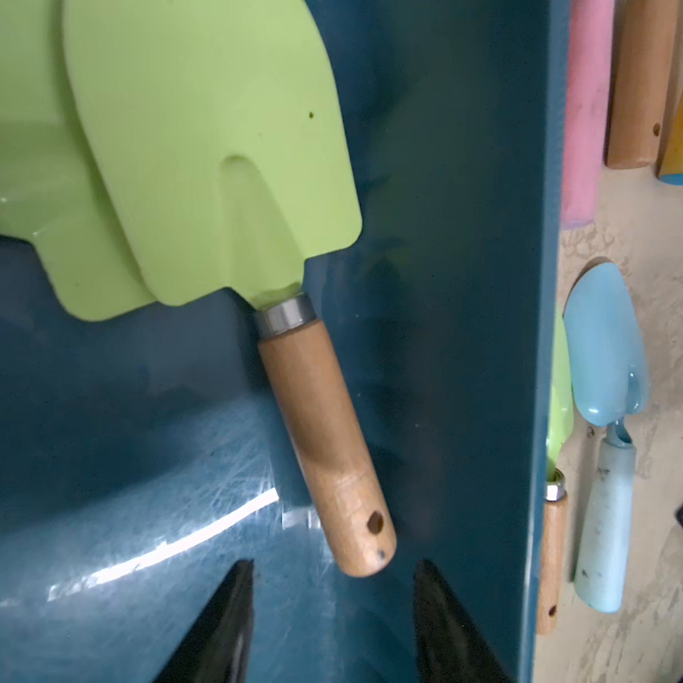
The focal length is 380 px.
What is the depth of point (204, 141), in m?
0.097
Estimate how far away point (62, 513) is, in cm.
10.8
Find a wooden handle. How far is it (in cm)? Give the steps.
Position in the image: (325, 444)
Endpoints: (280, 303), (374, 573)
Span in the image = √((374 − 280)² + (573 − 303)²) = 286 px
True span ≈ 8.9 cm
Depth = focal length × true span / span in the image = 380 × 8.9 / 286 = 11.8 cm
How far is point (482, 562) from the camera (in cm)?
11.5
